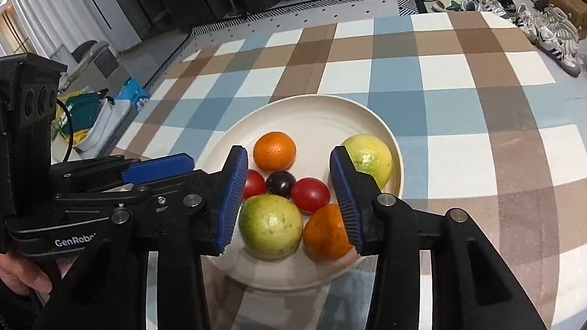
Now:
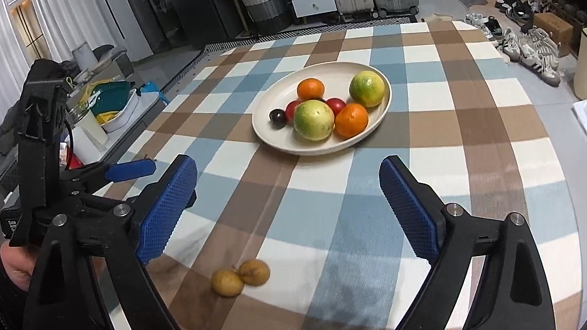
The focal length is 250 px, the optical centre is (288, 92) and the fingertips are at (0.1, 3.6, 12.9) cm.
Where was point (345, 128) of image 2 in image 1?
[318, 251]
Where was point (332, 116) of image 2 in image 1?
[296, 230]
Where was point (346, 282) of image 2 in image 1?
out of view
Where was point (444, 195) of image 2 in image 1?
out of view
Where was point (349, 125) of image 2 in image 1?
[325, 246]
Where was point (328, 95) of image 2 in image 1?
[306, 160]
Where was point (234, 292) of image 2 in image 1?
out of view
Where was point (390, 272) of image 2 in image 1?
out of view
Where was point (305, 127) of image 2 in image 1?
[254, 247]
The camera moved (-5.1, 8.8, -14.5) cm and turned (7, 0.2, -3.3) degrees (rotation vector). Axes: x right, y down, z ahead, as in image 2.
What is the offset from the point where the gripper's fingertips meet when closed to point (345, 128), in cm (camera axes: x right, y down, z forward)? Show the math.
Same point in image 1: (318, 251)
Lens distortion: too large to triangulate
Estimated depth: about 27.9 cm
Right of the camera: about 6.5 cm
Down from the camera: about 4.1 cm
Offset = (right, down, depth) - fingertips = (6.5, 4.1, 27.9) - (0.1, 3.6, 12.9) = (6.4, 0.5, 15.0) cm
Between the fingers? no
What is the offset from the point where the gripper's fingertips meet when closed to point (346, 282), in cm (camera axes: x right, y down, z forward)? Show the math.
Same point in image 1: out of view, so can't triangulate
Estimated depth: about 15.8 cm
Right of the camera: about 4.8 cm
Down from the camera: about 15.7 cm
Offset = (right, down, depth) - fingertips = (4.8, 15.7, 15.8) - (0.1, 3.6, 12.9) = (4.7, 12.1, 2.9) cm
Between the fingers? no
